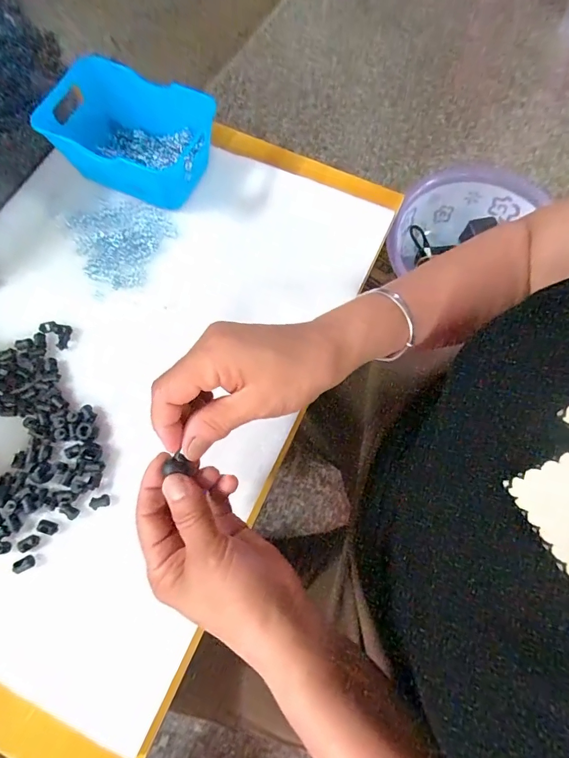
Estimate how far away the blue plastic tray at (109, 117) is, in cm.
40.4
